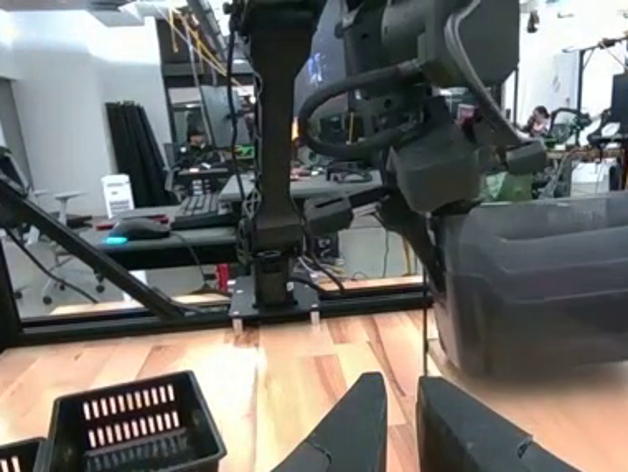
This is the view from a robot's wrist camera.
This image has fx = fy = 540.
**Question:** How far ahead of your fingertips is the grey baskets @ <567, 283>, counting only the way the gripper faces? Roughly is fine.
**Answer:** 31 cm

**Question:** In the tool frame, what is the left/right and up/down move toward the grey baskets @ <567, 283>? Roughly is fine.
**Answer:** right 16 cm, then down 8 cm

